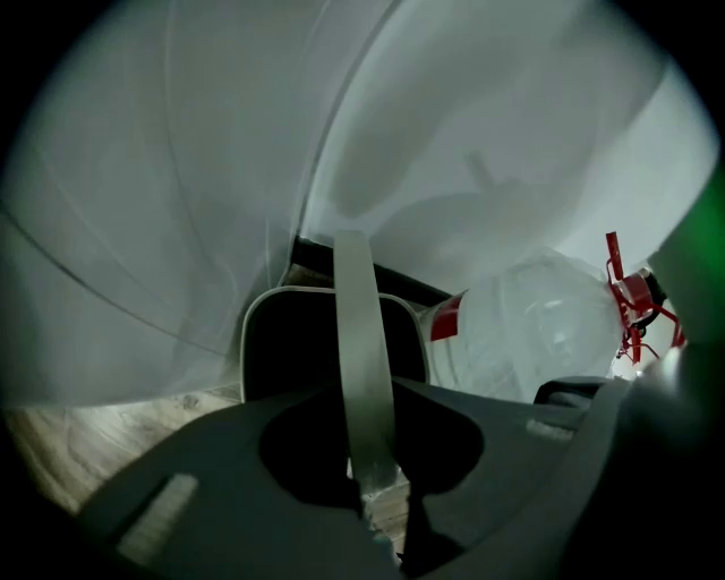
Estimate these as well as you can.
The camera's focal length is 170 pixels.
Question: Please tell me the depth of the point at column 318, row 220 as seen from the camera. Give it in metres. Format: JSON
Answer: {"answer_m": 0.310}

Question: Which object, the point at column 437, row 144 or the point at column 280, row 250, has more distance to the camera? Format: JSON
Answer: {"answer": "point at column 280, row 250"}

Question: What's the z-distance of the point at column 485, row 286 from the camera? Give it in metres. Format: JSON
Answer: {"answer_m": 0.233}

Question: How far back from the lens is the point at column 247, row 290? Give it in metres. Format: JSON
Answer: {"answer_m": 0.166}

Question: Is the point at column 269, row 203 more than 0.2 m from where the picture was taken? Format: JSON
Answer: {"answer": false}

